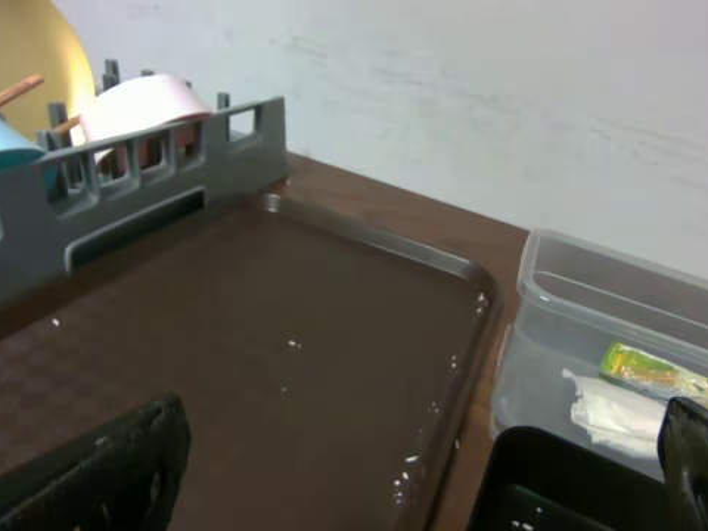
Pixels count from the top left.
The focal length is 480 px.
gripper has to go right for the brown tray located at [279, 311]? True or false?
False

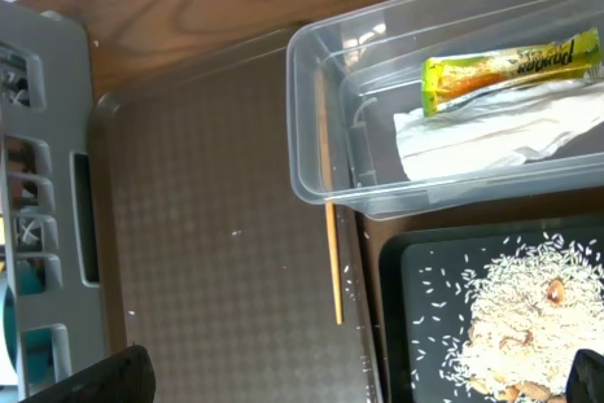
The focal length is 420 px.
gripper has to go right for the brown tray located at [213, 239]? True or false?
False

